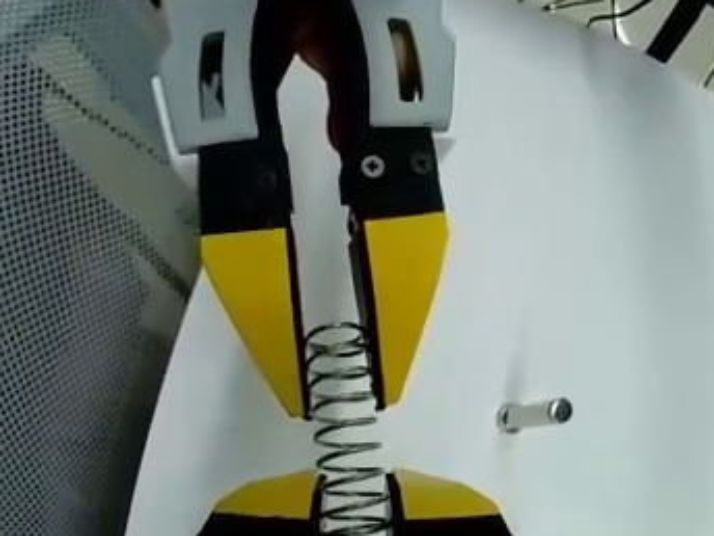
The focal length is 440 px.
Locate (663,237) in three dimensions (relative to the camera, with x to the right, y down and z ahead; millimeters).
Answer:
(243, -26, 287)

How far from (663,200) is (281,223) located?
1.121ft

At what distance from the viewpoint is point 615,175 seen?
1.003ft

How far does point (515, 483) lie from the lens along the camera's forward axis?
21.1cm

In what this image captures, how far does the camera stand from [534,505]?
0.674 ft

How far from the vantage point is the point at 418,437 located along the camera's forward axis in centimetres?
21.8

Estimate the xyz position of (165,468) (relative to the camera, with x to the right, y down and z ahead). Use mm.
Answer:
(-102, 106, 201)

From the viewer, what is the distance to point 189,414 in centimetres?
21.4

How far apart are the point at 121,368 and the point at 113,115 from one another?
5.77 inches

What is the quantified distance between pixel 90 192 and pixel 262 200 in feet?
0.486

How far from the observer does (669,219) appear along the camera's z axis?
11.65 inches

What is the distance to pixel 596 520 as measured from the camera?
0.202 metres

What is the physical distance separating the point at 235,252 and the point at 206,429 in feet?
0.477

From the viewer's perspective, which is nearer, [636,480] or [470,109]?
[636,480]

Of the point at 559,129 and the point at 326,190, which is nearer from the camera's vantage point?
the point at 326,190

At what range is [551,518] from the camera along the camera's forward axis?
0.665 ft

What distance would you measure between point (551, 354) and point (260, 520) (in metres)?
0.214

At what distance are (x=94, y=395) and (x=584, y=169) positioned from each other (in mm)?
370

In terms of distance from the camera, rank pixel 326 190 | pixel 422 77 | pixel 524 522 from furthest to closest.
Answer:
pixel 326 190, pixel 524 522, pixel 422 77

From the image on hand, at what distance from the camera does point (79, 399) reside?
0.200 meters

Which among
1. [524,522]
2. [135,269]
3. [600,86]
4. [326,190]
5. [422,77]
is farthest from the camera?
[600,86]

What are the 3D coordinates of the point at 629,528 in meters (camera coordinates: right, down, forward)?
(0.173, 0.159, 0.200)

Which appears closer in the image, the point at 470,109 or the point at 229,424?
the point at 229,424
